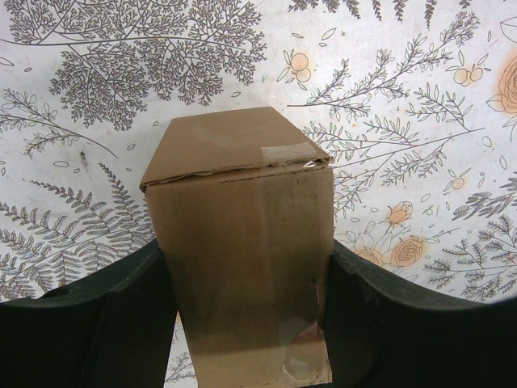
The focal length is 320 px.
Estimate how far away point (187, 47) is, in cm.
17.2
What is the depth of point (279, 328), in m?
0.126
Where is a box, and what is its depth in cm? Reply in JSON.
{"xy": [237, 187], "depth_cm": 10.2}
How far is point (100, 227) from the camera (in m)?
0.211
